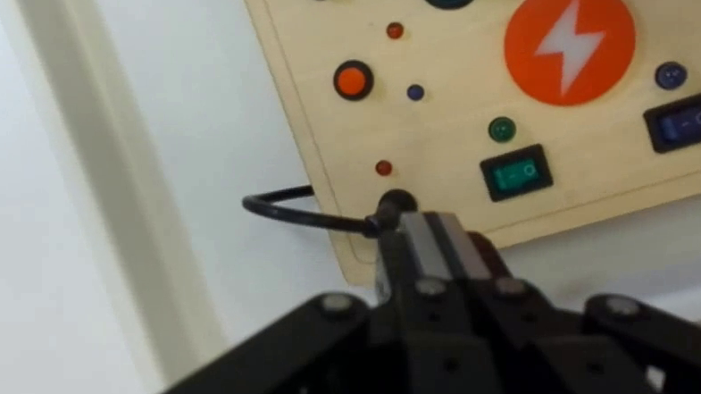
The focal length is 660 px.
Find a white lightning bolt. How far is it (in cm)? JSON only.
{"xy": [566, 44], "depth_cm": 21.1}
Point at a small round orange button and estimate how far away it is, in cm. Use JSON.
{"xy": [352, 75], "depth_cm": 22.6}
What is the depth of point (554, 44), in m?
0.212
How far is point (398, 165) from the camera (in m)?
0.233
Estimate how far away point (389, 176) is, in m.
0.235
